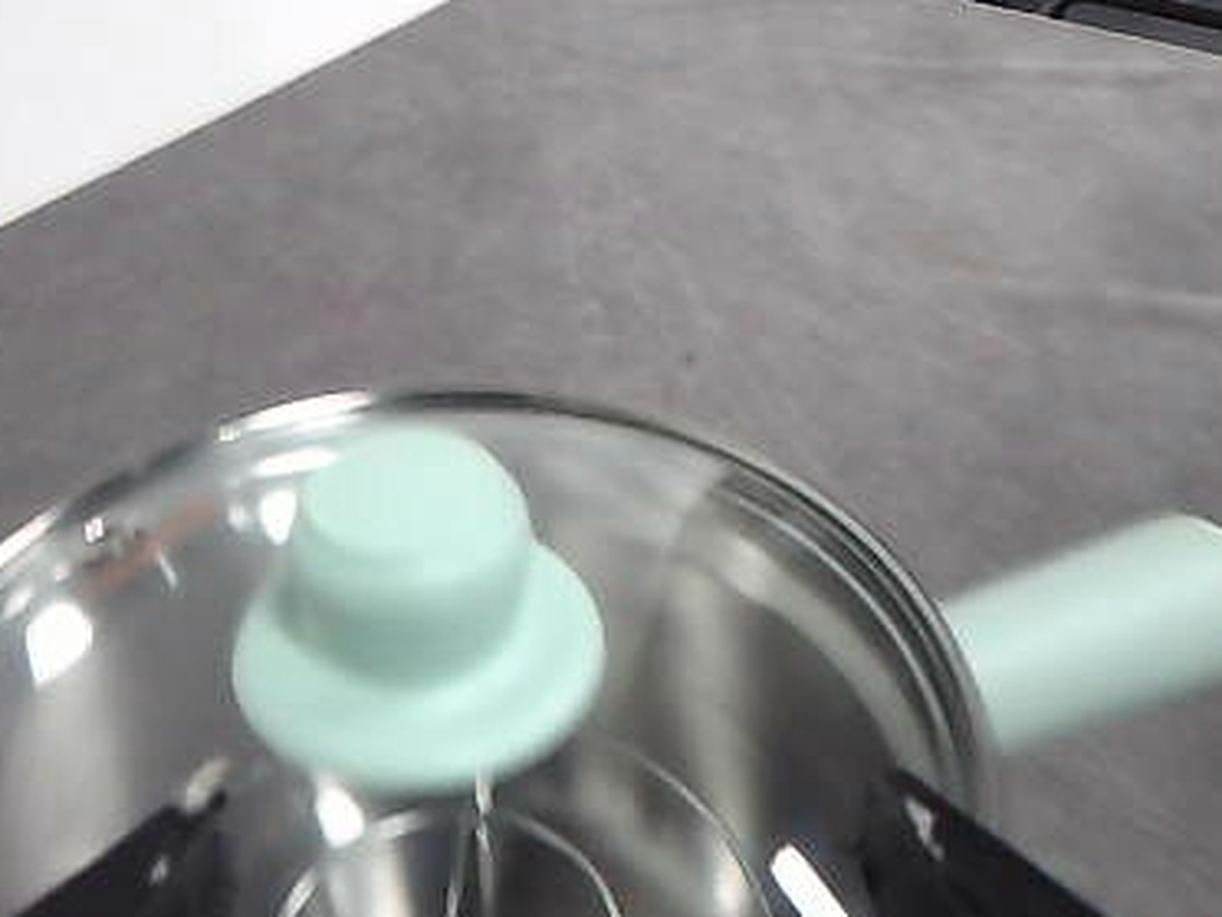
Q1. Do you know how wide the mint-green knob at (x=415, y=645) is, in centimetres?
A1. 4.3 centimetres

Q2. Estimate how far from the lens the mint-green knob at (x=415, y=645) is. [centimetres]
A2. 18.5 centimetres

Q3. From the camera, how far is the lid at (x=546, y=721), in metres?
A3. 0.189 metres

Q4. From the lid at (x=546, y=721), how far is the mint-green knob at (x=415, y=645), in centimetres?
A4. 2.0 centimetres

